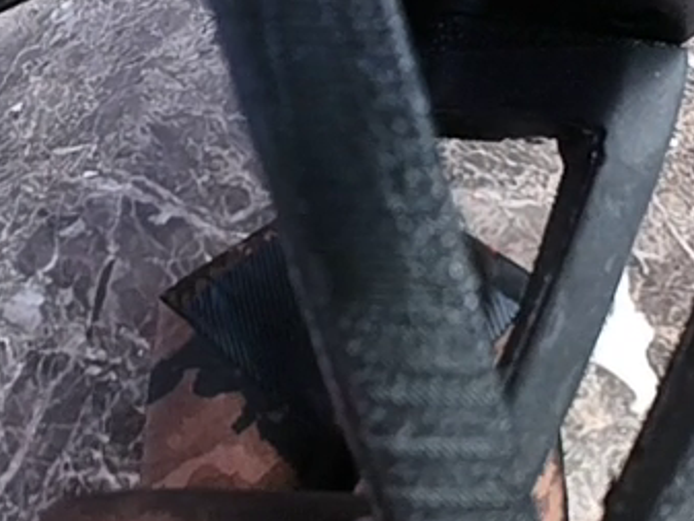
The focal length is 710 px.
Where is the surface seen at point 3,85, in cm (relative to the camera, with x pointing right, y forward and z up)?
(-11.0, 20.3, 5.5)

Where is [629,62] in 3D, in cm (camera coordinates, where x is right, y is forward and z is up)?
(4.1, 9.4, 2.9)

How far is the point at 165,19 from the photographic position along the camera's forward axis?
0.224 metres

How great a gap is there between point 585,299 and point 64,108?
16.2cm

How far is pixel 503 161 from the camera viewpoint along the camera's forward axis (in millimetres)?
177

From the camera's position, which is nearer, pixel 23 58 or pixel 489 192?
pixel 489 192

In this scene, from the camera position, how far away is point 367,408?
42 mm

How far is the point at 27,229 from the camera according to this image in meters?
0.164

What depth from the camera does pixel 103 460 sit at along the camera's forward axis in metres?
0.127

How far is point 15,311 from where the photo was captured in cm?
14.8

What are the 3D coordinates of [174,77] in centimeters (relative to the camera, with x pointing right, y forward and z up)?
(-5.2, 20.2, 5.4)

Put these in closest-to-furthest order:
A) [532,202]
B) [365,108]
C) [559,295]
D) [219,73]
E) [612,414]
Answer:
1. [365,108]
2. [559,295]
3. [612,414]
4. [532,202]
5. [219,73]

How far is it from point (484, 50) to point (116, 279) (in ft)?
0.328

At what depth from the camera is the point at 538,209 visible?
16.7cm

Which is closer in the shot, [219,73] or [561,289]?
[561,289]

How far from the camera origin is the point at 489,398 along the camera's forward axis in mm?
42

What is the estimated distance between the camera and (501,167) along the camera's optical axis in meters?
0.176

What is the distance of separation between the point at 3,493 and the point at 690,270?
15.7cm

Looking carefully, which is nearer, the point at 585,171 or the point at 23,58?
the point at 585,171

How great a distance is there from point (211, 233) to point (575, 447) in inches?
3.67

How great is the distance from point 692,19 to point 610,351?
0.076 metres

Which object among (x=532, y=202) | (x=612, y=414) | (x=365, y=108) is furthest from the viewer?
(x=532, y=202)

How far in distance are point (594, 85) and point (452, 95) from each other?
0.021 metres
